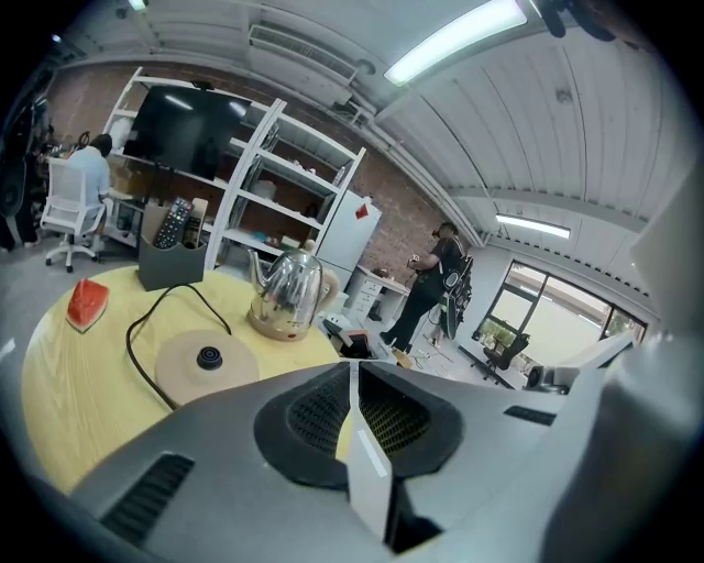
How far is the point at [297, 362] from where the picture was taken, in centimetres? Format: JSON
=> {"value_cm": 30.9}
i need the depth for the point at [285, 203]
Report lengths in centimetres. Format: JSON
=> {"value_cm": 198.7}
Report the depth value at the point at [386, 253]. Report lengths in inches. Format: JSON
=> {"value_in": 115.4}
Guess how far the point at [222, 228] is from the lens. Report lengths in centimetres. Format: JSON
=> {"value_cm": 129.2}
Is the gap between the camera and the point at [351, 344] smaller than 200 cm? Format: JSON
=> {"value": true}
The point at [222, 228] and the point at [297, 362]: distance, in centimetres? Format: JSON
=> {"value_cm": 163.6}
